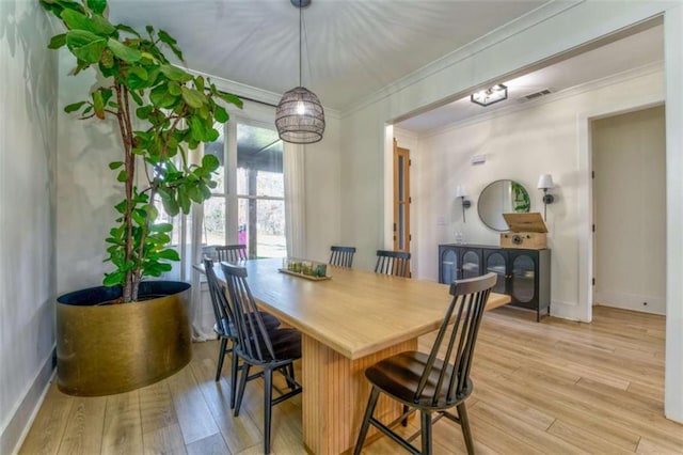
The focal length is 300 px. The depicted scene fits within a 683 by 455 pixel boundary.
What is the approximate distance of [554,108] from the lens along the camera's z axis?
12.7 feet

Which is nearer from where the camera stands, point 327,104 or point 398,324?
point 398,324

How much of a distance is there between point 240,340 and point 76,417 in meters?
1.19

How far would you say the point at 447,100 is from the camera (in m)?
3.06

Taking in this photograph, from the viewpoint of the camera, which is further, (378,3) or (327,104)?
(327,104)

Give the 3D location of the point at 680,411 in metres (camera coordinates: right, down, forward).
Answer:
(1.99, 1.08, 1.77)

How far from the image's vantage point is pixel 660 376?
2275 millimetres

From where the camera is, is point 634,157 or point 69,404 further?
point 634,157

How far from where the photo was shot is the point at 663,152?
12.2 ft

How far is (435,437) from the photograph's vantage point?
5.50 ft

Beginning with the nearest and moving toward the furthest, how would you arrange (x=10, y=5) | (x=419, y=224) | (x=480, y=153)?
(x=10, y=5) < (x=480, y=153) < (x=419, y=224)

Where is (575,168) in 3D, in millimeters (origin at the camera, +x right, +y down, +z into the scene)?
(2862, -724, 3684)

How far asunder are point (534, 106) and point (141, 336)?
503 centimetres

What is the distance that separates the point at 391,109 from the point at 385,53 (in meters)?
0.74

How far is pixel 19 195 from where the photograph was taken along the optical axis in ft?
5.76

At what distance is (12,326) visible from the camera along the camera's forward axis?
1.65m

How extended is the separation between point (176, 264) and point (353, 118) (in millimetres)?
2886

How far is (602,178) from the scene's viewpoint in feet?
13.7

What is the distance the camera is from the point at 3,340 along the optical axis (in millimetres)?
1532

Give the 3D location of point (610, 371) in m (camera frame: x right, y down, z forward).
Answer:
(2.13, 1.14, 2.39)

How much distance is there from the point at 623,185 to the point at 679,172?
289cm

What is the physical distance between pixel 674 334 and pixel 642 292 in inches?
113

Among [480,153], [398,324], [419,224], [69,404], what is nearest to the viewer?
[398,324]
